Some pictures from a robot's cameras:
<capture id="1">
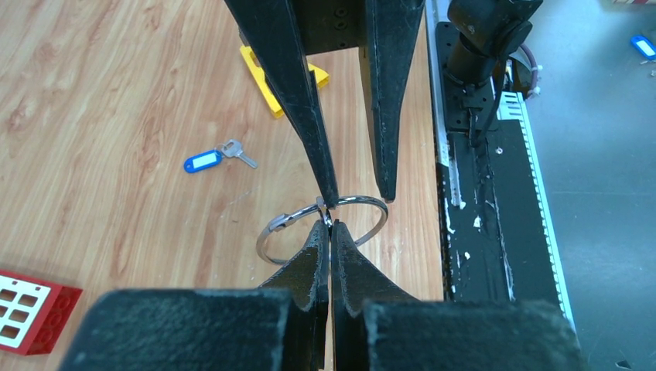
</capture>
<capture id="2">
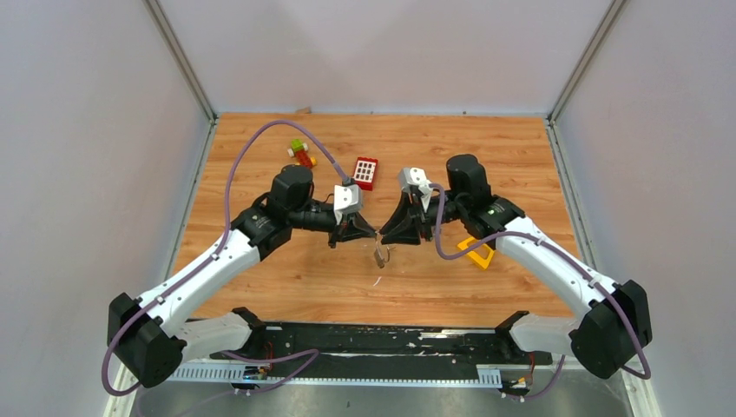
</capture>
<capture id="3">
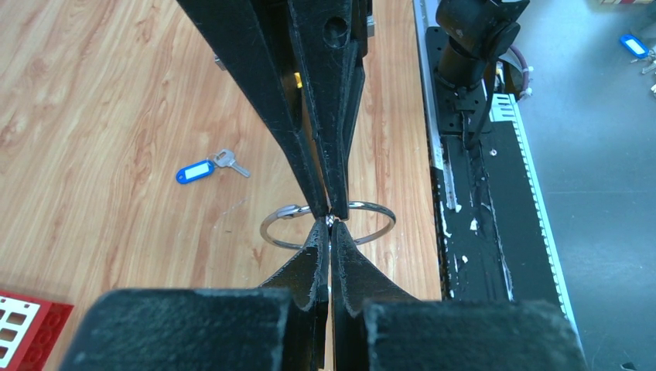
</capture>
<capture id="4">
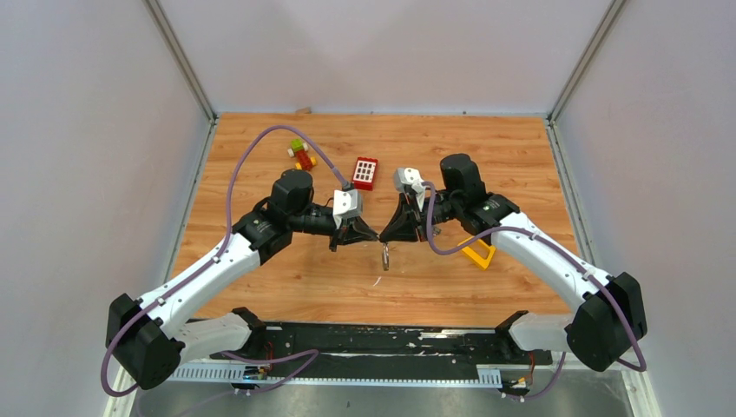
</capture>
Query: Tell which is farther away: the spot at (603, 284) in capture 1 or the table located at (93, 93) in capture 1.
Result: The more distant is the table located at (93, 93) in capture 1.
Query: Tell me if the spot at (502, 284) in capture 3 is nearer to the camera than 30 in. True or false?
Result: True.
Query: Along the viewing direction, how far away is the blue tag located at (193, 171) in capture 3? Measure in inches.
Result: It's roughly 16.2 in from the lens.
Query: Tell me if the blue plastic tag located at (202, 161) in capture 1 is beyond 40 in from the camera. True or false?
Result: False.
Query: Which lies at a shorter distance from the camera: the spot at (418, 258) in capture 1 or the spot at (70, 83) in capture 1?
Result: The spot at (418, 258) in capture 1 is closer.
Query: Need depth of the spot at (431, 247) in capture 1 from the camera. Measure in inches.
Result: Somewhere near 15.2 in.
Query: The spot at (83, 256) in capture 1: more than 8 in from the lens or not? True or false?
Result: True.
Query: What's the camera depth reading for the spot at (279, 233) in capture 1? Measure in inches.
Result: Maybe 15.3 in.
